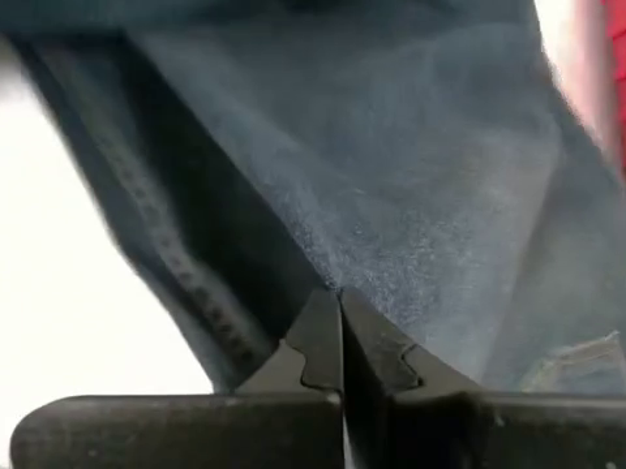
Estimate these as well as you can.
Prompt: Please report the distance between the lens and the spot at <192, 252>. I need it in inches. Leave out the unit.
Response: 8.5

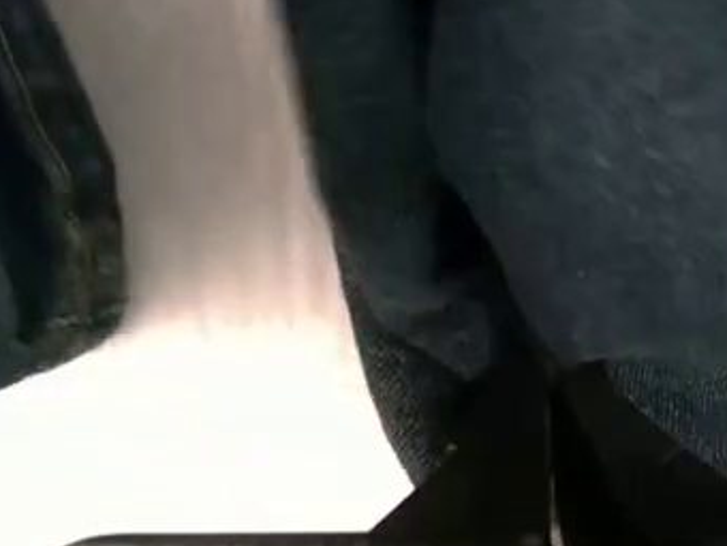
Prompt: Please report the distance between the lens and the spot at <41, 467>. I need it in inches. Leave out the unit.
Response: 6.0

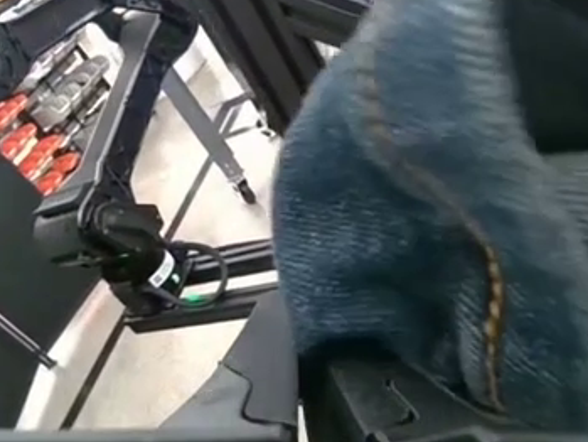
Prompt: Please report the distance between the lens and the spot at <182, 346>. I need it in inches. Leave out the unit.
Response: 75.6

